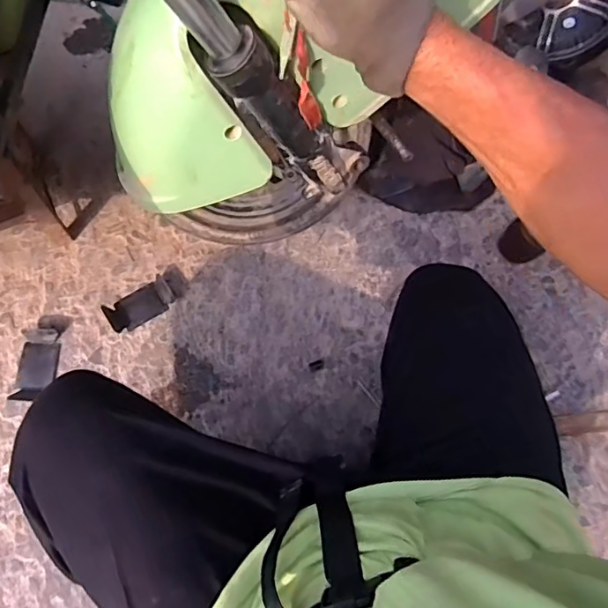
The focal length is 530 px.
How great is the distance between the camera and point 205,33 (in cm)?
34.6

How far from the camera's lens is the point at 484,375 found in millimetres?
676

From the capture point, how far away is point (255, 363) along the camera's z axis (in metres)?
0.89

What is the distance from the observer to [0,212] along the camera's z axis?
0.75m

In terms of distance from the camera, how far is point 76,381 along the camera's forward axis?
585mm

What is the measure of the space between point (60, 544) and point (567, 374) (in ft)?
2.70

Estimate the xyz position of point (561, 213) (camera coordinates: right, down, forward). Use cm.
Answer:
(14.9, -5.3, 32.0)

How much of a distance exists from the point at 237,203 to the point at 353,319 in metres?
0.28

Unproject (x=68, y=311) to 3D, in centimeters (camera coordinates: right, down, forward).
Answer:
(-39.9, 1.3, 87.9)

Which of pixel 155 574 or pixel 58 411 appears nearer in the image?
pixel 155 574

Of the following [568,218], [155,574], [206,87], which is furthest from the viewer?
[155,574]

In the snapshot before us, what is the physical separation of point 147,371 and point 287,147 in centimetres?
53.0

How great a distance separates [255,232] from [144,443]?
43.0 cm

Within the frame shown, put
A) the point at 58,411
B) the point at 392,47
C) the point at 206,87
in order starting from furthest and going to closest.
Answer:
the point at 58,411, the point at 206,87, the point at 392,47

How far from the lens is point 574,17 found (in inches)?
39.41

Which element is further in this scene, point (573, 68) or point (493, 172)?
point (573, 68)

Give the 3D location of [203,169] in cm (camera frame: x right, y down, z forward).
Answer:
(-9.0, -12.0, 46.6)

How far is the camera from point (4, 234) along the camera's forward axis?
908 millimetres

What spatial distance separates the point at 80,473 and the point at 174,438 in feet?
0.32

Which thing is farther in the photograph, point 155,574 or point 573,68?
point 573,68

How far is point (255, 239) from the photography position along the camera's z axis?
0.89 m

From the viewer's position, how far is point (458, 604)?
0.32 metres

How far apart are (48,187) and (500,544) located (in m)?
0.88
